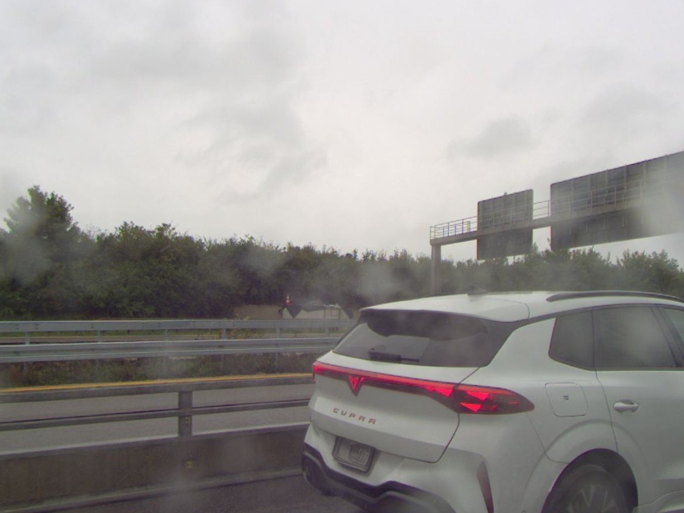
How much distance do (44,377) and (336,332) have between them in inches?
390

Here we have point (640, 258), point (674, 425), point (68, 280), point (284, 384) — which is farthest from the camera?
point (640, 258)

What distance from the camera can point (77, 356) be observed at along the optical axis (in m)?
11.2

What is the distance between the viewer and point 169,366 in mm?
12551

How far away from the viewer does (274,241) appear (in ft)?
171

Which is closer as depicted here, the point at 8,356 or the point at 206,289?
the point at 8,356

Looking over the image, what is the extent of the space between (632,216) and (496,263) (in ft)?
67.2

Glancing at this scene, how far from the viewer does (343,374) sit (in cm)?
269

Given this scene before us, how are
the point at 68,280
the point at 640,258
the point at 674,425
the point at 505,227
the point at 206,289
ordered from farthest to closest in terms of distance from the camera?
the point at 640,258 > the point at 505,227 > the point at 206,289 > the point at 68,280 > the point at 674,425

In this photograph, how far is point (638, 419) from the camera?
351cm

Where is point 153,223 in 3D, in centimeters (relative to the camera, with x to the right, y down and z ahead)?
(-1245, -207, 3992)

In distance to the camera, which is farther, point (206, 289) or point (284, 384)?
point (206, 289)

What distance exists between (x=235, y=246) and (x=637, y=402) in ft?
132

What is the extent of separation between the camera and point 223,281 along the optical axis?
40.4 metres

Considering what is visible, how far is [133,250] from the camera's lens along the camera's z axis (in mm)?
38437

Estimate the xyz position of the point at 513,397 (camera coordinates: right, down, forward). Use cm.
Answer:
(81, 64, 293)

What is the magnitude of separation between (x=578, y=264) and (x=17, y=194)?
5081cm

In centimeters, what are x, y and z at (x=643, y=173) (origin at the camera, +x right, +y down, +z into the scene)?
(1714, -445, 3682)

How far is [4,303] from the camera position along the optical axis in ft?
106

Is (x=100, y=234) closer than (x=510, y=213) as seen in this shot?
Yes

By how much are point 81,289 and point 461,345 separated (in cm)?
3544

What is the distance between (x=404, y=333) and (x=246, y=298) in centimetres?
4097

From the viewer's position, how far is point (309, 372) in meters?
2.75
